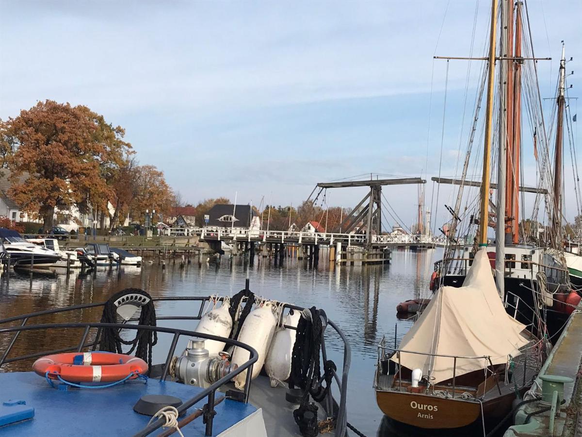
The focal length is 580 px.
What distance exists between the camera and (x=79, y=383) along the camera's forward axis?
16.9 ft

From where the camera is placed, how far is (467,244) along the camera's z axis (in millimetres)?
32531

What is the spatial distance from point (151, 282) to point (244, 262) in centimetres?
3170

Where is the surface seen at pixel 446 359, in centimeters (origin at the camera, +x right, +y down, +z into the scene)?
(340, 307, 1270)

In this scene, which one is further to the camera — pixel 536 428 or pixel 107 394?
pixel 536 428

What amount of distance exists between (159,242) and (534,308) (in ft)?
187

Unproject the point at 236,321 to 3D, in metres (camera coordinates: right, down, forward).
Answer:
(-0.78, 1.48, 8.37)

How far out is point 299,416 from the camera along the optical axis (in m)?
6.77

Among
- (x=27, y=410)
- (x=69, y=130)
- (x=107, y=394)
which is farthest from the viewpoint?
(x=69, y=130)

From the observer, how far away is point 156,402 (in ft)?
15.5

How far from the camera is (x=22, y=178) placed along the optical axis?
76.2m

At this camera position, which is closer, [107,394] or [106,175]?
[107,394]

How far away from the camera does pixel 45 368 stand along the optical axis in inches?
202

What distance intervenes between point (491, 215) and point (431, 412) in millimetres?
24991

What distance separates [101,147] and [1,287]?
27.3m

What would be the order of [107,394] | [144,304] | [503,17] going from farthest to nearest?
[503,17], [144,304], [107,394]

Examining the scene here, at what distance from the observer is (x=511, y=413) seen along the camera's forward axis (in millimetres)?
11758

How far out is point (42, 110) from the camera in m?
55.8

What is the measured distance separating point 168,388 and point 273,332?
2675 millimetres

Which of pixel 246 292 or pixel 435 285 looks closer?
pixel 246 292

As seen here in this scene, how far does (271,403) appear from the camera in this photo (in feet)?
24.7

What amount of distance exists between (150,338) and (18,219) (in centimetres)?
7432

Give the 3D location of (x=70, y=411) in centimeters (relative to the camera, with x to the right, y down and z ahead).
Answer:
(-178, 156, 468)
